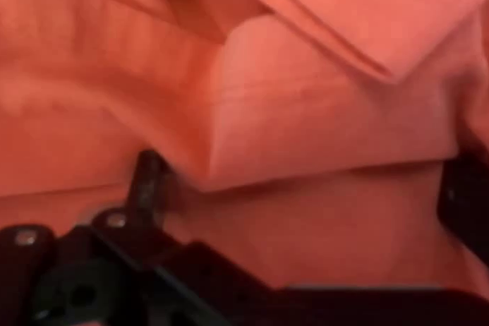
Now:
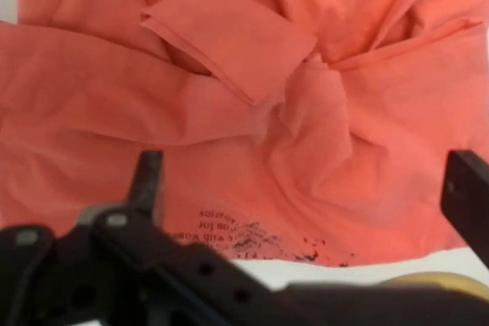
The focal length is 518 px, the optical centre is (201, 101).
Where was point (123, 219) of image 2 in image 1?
on the gripper
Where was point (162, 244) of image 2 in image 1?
on the gripper
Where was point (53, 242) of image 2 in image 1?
on the gripper
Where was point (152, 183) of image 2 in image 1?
on the gripper
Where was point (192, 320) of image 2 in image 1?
on the gripper
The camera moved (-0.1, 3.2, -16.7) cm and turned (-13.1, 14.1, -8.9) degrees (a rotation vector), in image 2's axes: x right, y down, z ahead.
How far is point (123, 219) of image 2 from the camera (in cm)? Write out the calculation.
In image 1: it moves with the camera, so can't triangulate
Depth by eye ≈ 11.5 cm
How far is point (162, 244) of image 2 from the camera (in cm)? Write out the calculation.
In image 1: it moves with the camera, so can't triangulate
Depth by eye ≈ 10.6 cm
